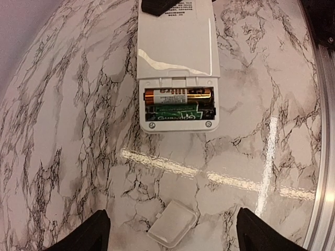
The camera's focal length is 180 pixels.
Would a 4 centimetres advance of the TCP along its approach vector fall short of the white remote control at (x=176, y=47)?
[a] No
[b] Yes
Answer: b
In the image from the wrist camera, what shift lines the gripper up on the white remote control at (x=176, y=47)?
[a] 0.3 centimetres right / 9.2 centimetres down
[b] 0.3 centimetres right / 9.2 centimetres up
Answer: b
